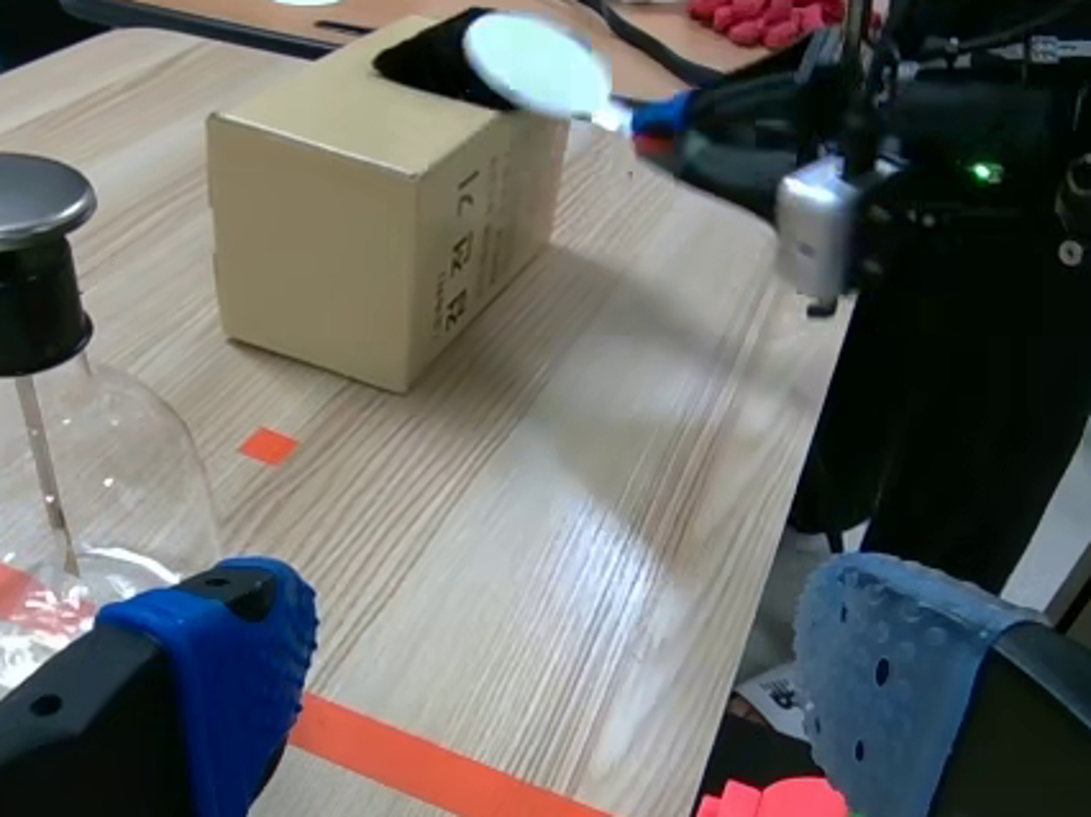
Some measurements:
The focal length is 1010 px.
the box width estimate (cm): 15
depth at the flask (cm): 26
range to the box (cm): 40
